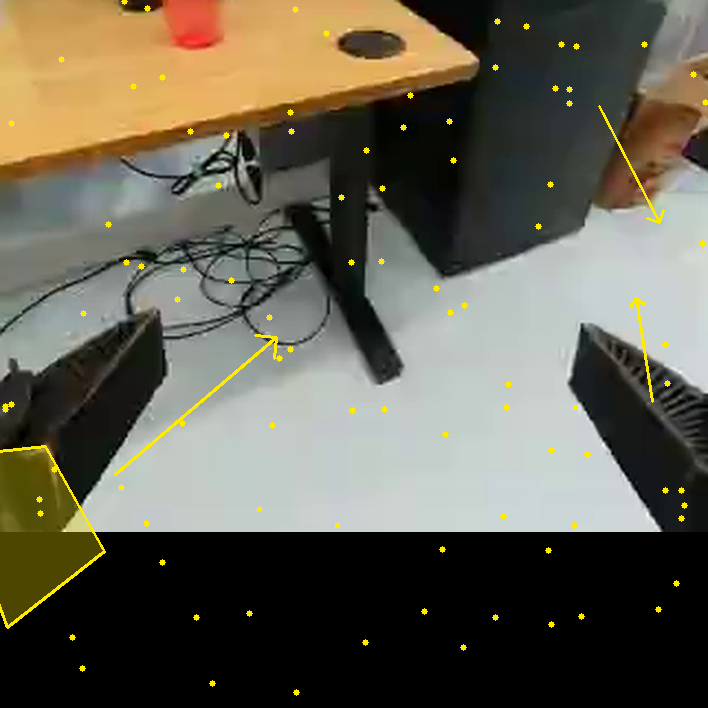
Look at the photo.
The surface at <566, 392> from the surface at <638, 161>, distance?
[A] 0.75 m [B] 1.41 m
[A]
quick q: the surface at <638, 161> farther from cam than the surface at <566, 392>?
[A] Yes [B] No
[A]
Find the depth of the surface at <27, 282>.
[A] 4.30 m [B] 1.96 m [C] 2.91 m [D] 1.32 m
[D]
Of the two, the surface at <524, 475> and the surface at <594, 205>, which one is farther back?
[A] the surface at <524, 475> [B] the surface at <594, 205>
[B]
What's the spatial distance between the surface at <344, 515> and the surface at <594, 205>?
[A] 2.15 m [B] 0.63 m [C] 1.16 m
[C]
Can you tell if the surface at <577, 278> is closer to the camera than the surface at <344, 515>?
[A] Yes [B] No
[B]
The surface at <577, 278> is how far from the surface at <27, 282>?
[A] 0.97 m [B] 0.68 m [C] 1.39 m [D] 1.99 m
[C]
